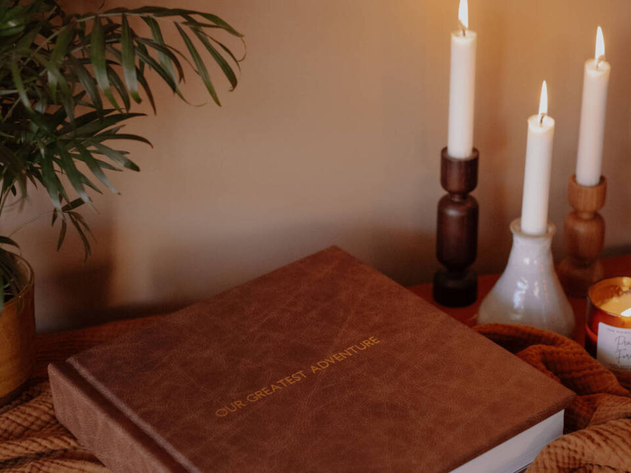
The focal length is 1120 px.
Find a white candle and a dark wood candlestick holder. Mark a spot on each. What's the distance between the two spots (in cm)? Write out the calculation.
White candle: at (592, 115), depth ≈ 95.2 cm
Dark wood candlestick holder: at (457, 232), depth ≈ 96.4 cm
Offset across the image ≈ 15.1 cm
Depth offset = 96.4 − 95.2 = 1.2 cm
Distance = √(offset across the image² + depth offset²) = √(15.1² + 1.2²) = 15.1 cm
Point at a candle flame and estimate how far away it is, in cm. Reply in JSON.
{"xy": [543, 101], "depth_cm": 88.9}
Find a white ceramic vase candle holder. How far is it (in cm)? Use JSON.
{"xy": [529, 287], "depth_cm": 92.0}
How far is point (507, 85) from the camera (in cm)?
102.1
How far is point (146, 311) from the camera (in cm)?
100.3
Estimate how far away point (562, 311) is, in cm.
92.2
